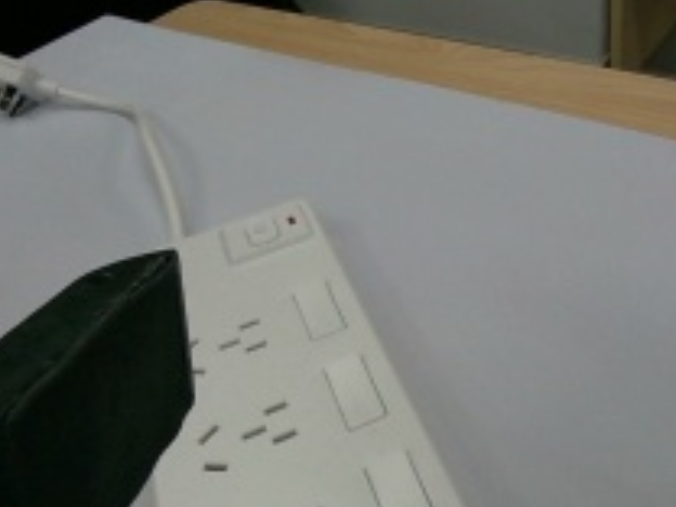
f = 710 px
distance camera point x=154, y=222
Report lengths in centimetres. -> 39.2 centimetres, roughly.
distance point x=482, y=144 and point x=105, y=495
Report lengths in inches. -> It's about 13.1 inches.
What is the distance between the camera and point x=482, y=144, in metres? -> It's about 0.382 metres away.
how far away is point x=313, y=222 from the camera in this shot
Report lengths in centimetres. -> I'd say 32.0 centimetres.
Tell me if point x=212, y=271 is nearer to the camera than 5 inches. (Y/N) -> N
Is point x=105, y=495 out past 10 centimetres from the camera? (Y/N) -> N
